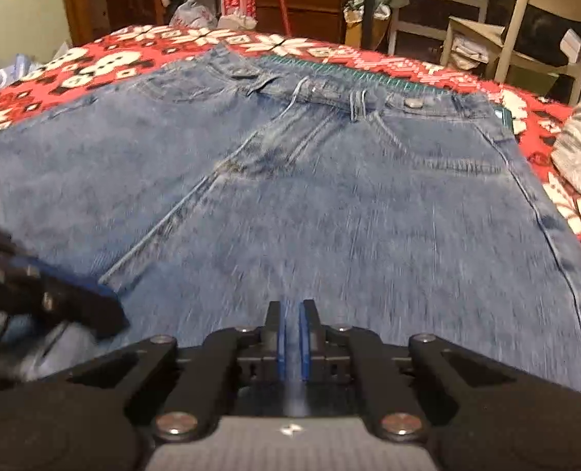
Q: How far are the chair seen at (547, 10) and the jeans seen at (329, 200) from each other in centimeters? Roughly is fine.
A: roughly 95 centimetres
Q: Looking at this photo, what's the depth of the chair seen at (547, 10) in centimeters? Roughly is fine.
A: roughly 68 centimetres
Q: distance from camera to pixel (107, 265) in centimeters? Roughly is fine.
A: roughly 19 centimetres
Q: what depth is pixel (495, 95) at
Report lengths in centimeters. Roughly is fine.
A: roughly 38 centimetres
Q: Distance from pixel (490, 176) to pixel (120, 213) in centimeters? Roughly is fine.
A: roughly 25 centimetres
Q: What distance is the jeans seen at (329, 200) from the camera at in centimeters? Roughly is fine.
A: roughly 22 centimetres
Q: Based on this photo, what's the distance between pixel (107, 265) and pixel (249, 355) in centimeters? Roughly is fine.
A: roughly 12 centimetres
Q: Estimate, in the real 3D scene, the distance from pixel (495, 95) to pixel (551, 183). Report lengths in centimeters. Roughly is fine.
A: roughly 18 centimetres
